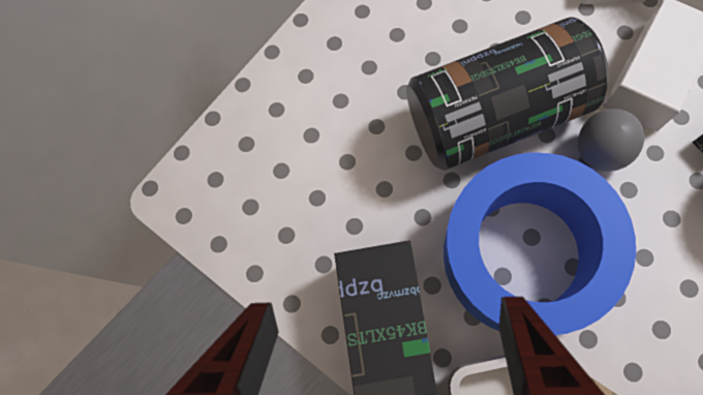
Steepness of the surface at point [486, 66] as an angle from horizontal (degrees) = 16
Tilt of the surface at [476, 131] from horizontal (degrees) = 50
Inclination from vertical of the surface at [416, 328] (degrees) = 90
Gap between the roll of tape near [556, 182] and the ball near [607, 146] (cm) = 1.7
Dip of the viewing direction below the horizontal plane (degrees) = 71
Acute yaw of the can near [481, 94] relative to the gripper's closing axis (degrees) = 21
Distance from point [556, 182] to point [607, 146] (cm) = 4.8
